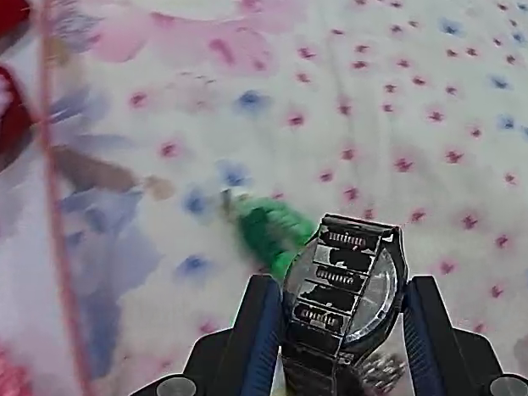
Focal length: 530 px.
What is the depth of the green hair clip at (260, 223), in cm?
23.7
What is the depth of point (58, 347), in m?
0.174
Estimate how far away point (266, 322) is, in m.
0.103
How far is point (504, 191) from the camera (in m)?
0.271
